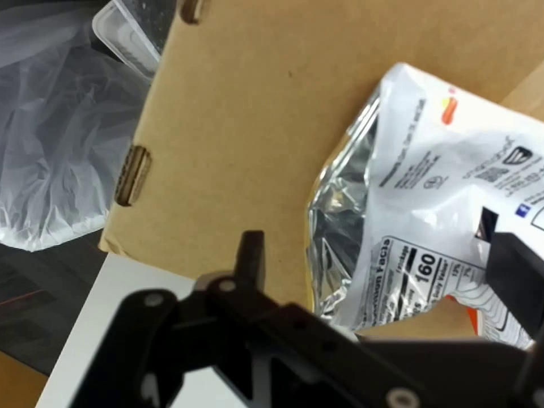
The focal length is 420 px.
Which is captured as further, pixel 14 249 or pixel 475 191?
pixel 14 249

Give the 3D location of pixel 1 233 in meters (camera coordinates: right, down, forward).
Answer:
(-0.367, 0.041, 0.593)

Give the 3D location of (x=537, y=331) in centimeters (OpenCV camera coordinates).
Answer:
(8.4, 4.0, 12.6)

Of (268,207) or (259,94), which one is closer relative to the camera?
(259,94)

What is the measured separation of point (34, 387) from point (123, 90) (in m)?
2.62

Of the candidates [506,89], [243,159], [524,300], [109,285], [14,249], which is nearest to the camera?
[524,300]

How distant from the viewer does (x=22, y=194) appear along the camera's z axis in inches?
23.42

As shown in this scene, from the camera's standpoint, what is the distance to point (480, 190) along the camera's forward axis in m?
0.16

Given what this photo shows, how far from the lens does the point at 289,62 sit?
152 millimetres

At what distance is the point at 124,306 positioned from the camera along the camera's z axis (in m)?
0.11

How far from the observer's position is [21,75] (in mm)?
647

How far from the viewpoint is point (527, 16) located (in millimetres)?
132

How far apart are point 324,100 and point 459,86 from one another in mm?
50

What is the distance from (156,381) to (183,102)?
0.11m

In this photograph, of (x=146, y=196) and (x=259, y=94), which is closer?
(x=259, y=94)

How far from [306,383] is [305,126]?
0.364 feet

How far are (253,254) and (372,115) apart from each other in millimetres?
63

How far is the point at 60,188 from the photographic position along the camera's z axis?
0.60 meters

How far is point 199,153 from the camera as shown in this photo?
0.18m

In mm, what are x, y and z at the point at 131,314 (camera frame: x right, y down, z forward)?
(-34, 27, 103)

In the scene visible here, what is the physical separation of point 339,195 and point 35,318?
8.218 ft

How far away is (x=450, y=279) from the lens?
169 mm

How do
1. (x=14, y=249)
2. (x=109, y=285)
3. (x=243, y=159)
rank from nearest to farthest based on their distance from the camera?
(x=243, y=159) → (x=109, y=285) → (x=14, y=249)
